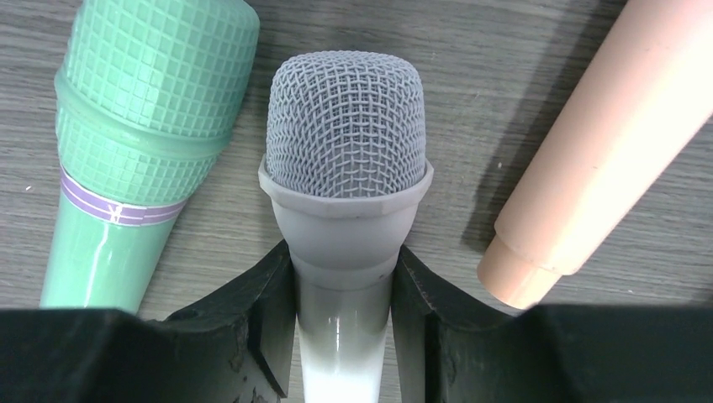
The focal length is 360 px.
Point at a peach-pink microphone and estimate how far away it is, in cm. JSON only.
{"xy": [588, 160], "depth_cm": 10.4}
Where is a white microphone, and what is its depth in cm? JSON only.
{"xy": [345, 126], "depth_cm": 9.0}
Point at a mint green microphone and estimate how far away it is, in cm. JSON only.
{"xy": [144, 110], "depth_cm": 8.8}
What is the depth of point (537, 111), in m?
0.124
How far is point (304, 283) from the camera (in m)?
0.116
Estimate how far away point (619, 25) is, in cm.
9.7
